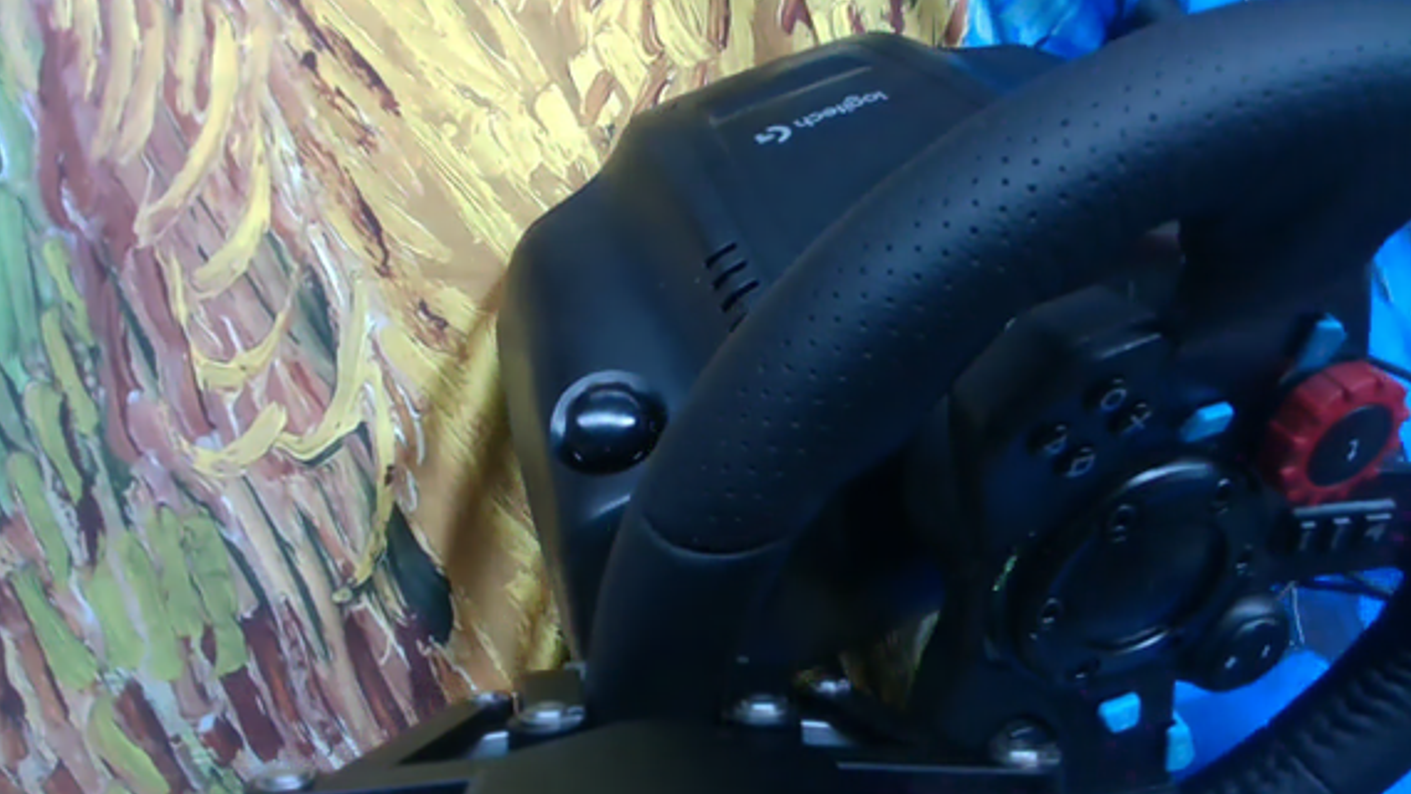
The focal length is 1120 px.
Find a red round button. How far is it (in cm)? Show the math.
Pixel: (1340, 420)
Opposite edges: (1279, 487), (1388, 378)
Size in pixels = √((1388 - 1279)² + (487 - 378)²) = 154 px
Physical size ≈ 3.6 cm
Distance from the camera = focal length × physical size / size in pixels = 1120 × 3.6 / 154 = 26.2 cm
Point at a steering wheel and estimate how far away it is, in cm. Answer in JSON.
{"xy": [1256, 125], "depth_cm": 19.2}
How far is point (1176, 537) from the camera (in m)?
0.28
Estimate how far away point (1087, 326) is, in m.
0.26
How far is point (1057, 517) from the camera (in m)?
0.28
